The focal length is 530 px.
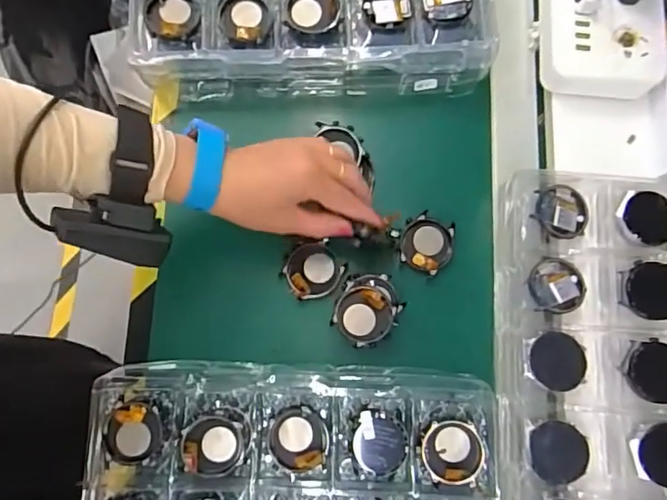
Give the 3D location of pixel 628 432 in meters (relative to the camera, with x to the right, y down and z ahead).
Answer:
(0.219, 0.135, 0.390)

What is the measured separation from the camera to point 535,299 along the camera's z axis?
41.2 cm

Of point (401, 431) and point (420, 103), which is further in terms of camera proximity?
point (420, 103)

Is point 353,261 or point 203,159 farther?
point 353,261

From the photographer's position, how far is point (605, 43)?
1.420 feet

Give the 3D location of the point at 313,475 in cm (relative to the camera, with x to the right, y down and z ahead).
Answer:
(-1.5, 16.9, 39.6)

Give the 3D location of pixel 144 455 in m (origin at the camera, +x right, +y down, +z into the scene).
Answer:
(-0.141, 0.153, 0.393)

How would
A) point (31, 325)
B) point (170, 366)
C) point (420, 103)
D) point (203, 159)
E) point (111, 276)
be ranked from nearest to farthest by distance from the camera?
1. point (203, 159)
2. point (170, 366)
3. point (420, 103)
4. point (31, 325)
5. point (111, 276)

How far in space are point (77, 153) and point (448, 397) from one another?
0.998 feet

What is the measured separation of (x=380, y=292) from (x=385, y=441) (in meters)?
0.110

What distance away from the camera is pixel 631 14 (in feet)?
1.441

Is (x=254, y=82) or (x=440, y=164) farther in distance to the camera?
(x=440, y=164)

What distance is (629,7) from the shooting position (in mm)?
440

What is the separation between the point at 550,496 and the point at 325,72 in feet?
1.219

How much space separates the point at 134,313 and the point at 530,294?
0.319m

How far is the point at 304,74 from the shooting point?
443mm

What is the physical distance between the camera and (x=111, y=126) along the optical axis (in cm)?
32.8

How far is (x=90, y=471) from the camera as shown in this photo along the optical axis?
38.3 centimetres

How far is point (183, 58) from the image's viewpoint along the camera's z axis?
0.424 metres

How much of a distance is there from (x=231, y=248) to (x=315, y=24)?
8.03 inches

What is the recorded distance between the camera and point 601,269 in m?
0.418

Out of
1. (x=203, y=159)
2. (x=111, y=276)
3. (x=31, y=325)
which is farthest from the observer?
(x=111, y=276)

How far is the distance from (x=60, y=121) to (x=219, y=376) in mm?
215
